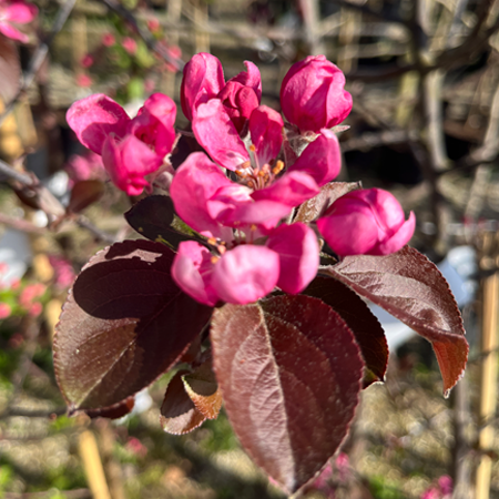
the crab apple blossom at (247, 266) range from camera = 13.4 centimeters
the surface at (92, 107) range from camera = 16.4 centimeters
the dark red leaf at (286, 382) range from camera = 14.5 centimeters
